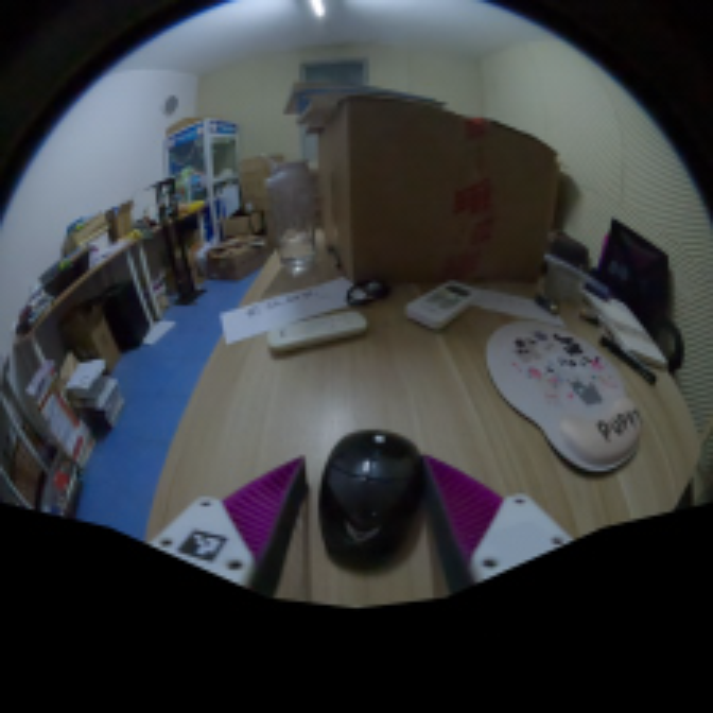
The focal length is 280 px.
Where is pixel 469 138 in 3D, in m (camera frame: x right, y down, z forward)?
(0.175, -0.338, 0.303)

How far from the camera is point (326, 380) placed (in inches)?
11.09

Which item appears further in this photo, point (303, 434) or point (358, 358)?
point (358, 358)

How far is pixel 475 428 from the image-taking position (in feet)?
0.745

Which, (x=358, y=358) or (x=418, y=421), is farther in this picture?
(x=358, y=358)

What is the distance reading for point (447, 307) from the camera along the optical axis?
36.2cm

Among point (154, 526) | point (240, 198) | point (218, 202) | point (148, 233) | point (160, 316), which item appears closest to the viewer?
point (154, 526)

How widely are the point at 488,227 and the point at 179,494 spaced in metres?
0.557

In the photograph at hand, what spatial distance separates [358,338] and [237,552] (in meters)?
0.284

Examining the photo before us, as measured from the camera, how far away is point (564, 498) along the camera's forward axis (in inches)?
6.13

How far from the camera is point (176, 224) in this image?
1.853 metres

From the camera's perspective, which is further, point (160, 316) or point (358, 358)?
point (160, 316)

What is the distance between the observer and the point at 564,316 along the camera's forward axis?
387 millimetres

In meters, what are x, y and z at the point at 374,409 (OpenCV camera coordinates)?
(0.015, 0.048, 0.250)

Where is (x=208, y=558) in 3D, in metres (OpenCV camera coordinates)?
(-0.050, 0.069, 0.063)

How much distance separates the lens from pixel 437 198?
0.369 meters

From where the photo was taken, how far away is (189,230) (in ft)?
7.575

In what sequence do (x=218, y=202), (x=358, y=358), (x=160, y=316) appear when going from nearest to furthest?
(x=358, y=358)
(x=160, y=316)
(x=218, y=202)

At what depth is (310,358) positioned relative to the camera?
31.1 cm

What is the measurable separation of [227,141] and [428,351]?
3.726 metres

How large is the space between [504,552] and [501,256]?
0.511 m

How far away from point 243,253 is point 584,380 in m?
2.731

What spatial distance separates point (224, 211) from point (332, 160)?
304.8 centimetres
